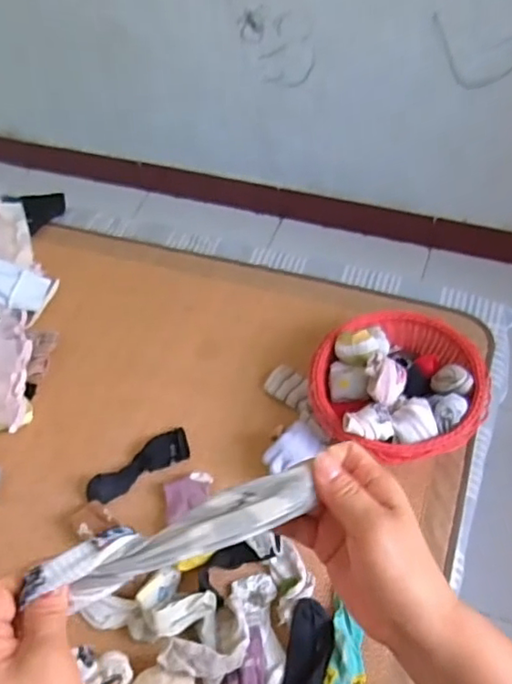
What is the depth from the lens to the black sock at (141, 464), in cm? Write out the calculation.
Edge pixels: (85, 496), (187, 439)
True span across the line of sight ≈ 19.9 cm
Span in pixels = √((187 − 85)² + (496 − 439)²) = 117 px
Focal length ≈ 580 px
Depth = focal length × true span / span in pixels = 580 × 19.9 / 117 = 98.6 cm
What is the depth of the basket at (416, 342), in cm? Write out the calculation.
Edge pixels: (309, 386), (491, 386)
True span across the line of sight ≈ 30.7 cm
Span in pixels = 491 − 309 = 182 px
Depth = focal length × true span / span in pixels = 580 × 30.7 / 182 = 97.8 cm
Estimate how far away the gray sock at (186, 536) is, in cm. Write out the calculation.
Edge pixels: (18, 600), (313, 479)
True span across the line of sight ≈ 19.4 cm
Span in pixels = √((313 − 18)² + (600 − 479)²) = 319 px
Depth = focal length × true span / span in pixels = 580 × 19.4 / 319 = 35.3 cm
